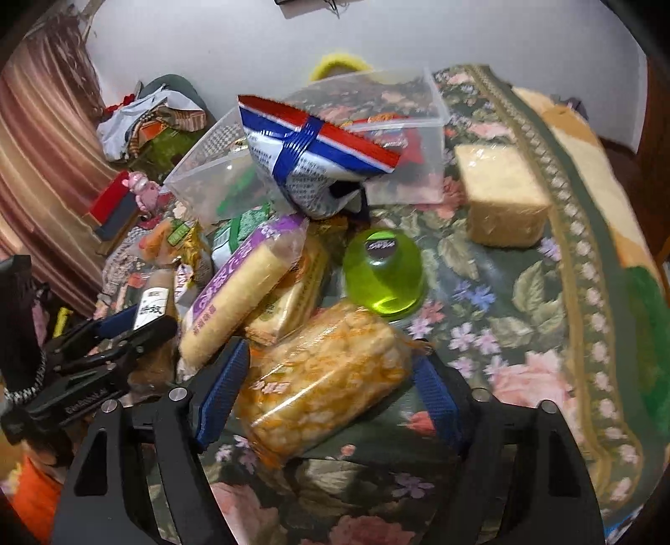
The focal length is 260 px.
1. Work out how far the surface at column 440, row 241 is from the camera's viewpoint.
Approximately 155 mm
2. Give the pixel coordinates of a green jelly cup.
column 382, row 268
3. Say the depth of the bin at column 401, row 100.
Approximately 235 mm
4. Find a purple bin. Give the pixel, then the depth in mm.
No purple bin visible
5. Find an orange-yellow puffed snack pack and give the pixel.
column 323, row 377
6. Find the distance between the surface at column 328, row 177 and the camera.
Approximately 120 mm
